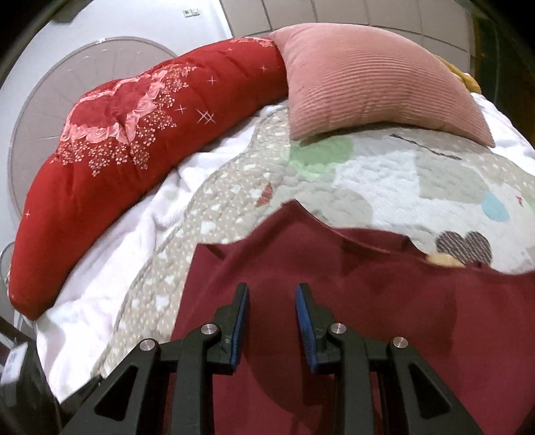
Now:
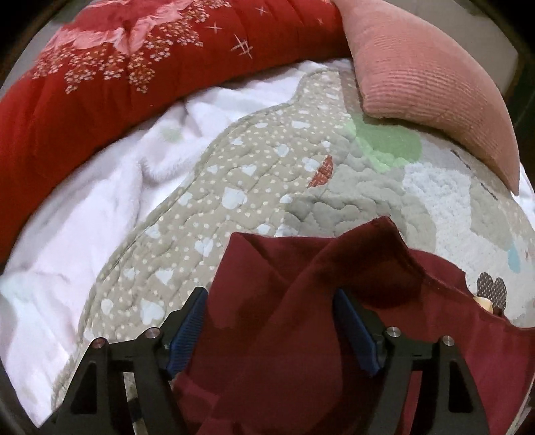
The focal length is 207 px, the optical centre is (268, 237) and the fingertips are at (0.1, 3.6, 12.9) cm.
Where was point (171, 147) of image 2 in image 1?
[171, 203]
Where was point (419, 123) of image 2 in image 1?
[352, 125]
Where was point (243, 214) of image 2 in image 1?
[213, 235]
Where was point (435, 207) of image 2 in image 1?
[371, 191]
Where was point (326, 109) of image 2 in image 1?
[272, 147]
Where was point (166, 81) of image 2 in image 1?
[158, 158]
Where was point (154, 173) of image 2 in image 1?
[162, 222]
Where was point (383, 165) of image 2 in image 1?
[314, 175]
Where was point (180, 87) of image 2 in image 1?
[170, 159]
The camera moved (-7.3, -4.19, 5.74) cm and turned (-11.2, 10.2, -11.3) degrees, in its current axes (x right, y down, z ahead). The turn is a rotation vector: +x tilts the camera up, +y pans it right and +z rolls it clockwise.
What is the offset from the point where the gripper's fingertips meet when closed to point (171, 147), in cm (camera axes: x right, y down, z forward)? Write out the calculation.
In image 1: (171, 203)
Lens distortion: noticeable, but triangulation still works here
Corrected for the turn = (171, 203) rotated by (11.2, -10.2, 11.3) degrees = (128, 127)
Shift in x = 128 - 171 = -43 px
Pixels from centre = 128 - 268 = -140 px
Depth = (focal length * move right - pixels from centre * move ahead) / shift = (207 * (-7.3) - (-140) * 5.74) / (-43) = (-1511.1 - (-803.6)) / (-43) = -707.5 / (-43) = 16.5 cm
Right of the camera: about -9.2 cm
Down from the camera: about -8.5 cm
From the fingertips = (right, down, depth) - fingertips = (-9.2, -8.5, 16.5) - (0.1, 3.6, 12.9) = (-9.3, -12.1, 3.6) cm
Would the fingertips close on that exact spot? no
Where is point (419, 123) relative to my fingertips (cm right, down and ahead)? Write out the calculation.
In image 1: (352, 125)
Lens distortion: too large to triangulate
Depth by eye: about 16.4 cm
Right of the camera: about 17.5 cm
Down from the camera: about -13.2 cm
From the fingertips = (right, down, depth) - fingertips = (17.5, -13.2, 16.4) - (0.1, 3.6, 12.9) = (17.4, -16.8, 3.5) cm
Would the fingertips close on that exact spot? no
